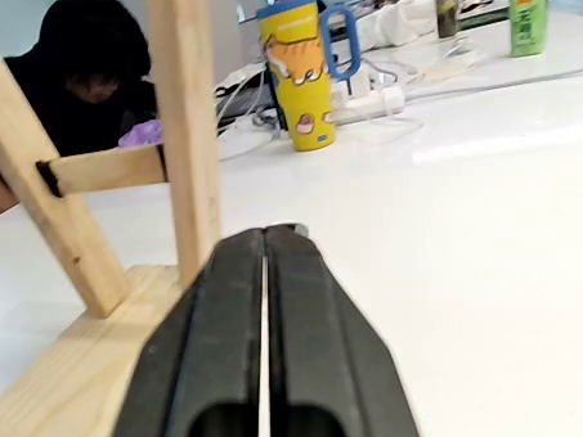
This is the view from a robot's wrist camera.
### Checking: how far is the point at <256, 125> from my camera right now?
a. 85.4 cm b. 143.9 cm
a.

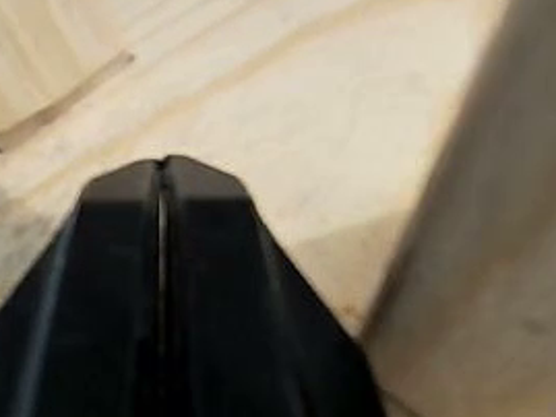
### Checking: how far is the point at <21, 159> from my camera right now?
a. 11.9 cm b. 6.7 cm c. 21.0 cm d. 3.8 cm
a.

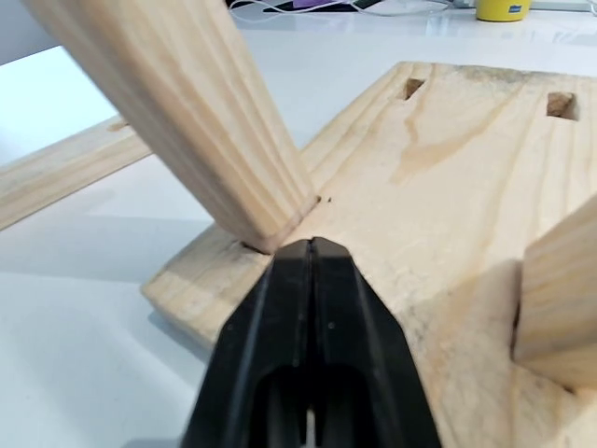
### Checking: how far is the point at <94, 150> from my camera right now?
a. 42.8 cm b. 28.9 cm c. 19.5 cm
c.

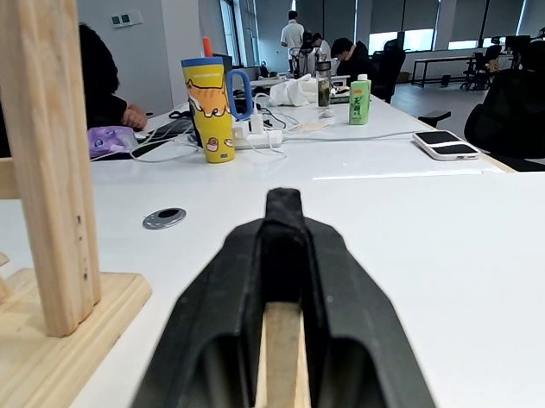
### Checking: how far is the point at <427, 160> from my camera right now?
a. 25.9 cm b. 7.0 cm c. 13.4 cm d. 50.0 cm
d.

